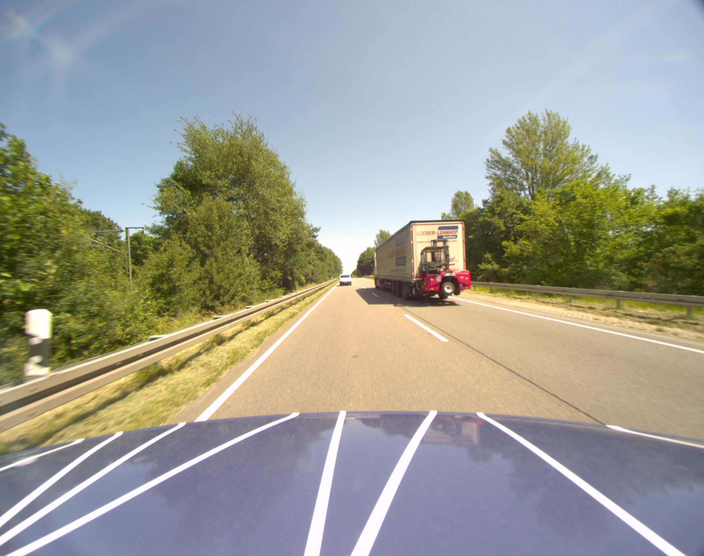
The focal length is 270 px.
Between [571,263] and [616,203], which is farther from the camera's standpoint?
[571,263]

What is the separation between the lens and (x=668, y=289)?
40.0 feet

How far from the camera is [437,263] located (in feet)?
34.5

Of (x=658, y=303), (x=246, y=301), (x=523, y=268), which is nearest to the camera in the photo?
(x=658, y=303)

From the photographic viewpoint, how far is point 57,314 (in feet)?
14.7

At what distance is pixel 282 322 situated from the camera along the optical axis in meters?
9.38

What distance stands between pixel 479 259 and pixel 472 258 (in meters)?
0.31

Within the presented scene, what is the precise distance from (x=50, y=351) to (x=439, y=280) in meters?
10.9

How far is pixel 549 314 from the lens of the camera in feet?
34.5

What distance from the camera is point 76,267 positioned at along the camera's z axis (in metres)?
4.67

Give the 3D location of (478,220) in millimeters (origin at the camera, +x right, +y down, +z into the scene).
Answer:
(5196, -2366, 11194)

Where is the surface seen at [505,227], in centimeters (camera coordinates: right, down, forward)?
(1570, -523, 2800)

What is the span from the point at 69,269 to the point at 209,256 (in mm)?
9435

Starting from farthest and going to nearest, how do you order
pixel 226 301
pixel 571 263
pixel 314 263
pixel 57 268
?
1. pixel 314 263
2. pixel 571 263
3. pixel 226 301
4. pixel 57 268

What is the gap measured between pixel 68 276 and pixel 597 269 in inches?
810

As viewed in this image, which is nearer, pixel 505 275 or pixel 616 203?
pixel 616 203

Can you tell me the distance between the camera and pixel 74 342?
178 inches

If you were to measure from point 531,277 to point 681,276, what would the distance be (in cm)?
811

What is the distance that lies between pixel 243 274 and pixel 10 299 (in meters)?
10.4

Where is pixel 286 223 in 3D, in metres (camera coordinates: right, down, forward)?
(-5.62, -4.62, 22.58)

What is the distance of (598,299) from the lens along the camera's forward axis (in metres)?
10.7

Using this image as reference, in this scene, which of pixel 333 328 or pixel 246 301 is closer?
pixel 333 328

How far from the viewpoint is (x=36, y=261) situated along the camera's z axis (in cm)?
504
